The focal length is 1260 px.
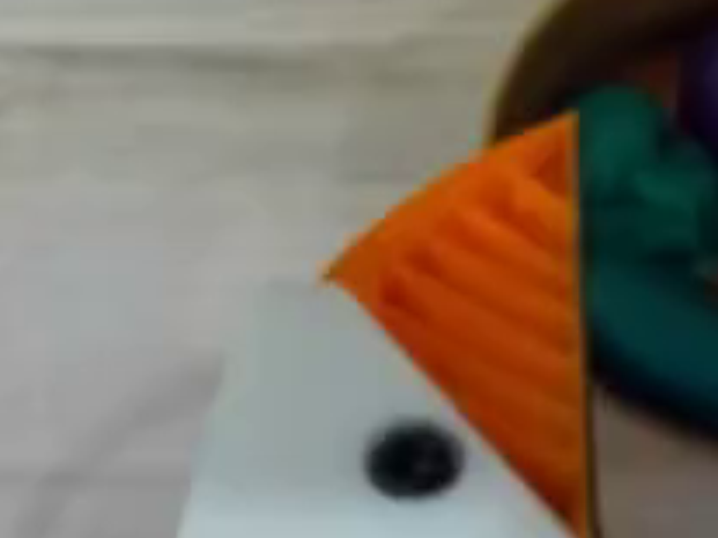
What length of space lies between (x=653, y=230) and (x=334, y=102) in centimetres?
14.2

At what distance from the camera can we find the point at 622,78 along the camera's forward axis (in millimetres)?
377

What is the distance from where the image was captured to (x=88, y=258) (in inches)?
17.41

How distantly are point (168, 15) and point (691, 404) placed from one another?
24.0 centimetres

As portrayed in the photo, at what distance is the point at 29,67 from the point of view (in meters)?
0.464

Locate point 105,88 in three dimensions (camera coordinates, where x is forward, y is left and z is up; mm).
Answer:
(457, 86, 63)

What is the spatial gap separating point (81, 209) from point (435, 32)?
13.4 cm

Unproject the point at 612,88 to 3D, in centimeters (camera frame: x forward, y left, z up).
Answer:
(36.1, -7.4, 5.3)

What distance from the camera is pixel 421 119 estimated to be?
1.422ft

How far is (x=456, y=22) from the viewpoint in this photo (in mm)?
440

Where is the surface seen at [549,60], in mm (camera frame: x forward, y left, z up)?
(348, -53, 58)

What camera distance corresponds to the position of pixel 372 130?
1.428 ft

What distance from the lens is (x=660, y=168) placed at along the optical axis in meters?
0.344

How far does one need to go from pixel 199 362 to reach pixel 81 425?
4.1 cm

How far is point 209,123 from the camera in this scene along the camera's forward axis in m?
0.447

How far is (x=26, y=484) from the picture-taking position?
0.427 metres

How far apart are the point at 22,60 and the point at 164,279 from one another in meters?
0.098
